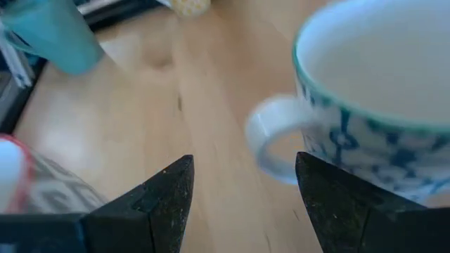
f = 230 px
If this photo were flipped left to right, would the handle at <282, 115> appear to the left or right of the patterned mug at <43, 190>?

left

Is the strip of image to the left of the light blue mug at <47, 22> wider than the strip to its right?

no

If this photo were rotated a quarter turn clockwise, would the handle at <282, 115> end up above or below the patterned mug at <43, 190>?

below

Cropping away the upper part of the picture bit by bit, which of the patterned mug at <43, 190> or the handle at <282, 115> is the last to remain?

the patterned mug

If the gripper traveled in a straight line from the camera to each object, which trip would be shorter, the light blue mug at <47, 22> or the handle at <282, 115>?

the handle

